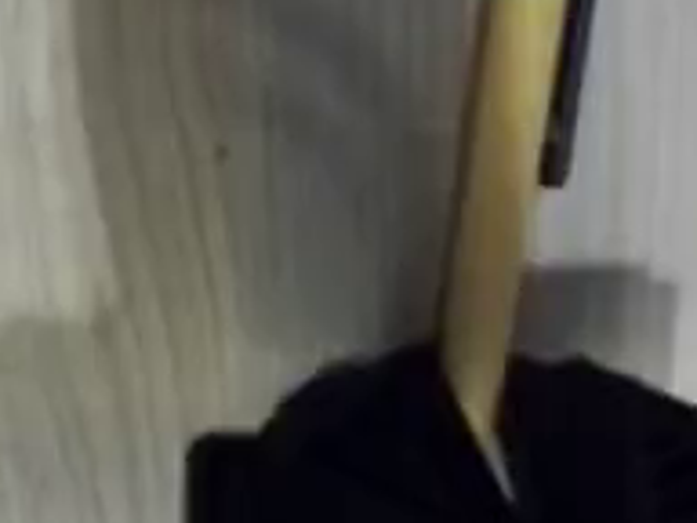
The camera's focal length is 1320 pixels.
[request] Find the real distance, not the image one, between point (510, 274) and the point at pixel (495, 165).
[reply] 1.7 cm
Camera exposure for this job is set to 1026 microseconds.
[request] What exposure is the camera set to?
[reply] 1026 microseconds
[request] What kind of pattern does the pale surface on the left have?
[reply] It has streaky, wood-like grain lines.
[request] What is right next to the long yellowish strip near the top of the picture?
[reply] A thin dark stick-like object is just to its right.
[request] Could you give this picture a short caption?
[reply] Yellowish strip meeting black shapes
